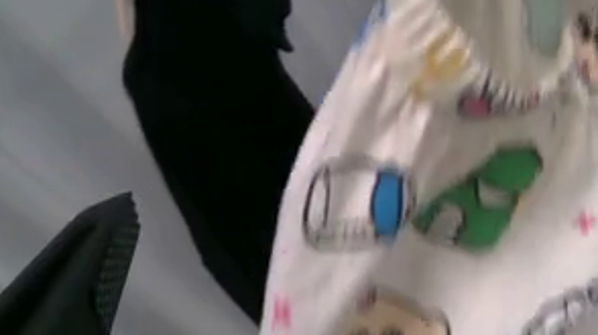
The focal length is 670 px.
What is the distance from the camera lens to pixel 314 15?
1.312m

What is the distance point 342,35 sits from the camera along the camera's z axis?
53.69 inches

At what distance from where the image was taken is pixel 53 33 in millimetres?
1057

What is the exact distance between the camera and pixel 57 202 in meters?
1.140

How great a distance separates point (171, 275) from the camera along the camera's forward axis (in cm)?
129.6

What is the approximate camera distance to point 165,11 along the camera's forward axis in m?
0.653
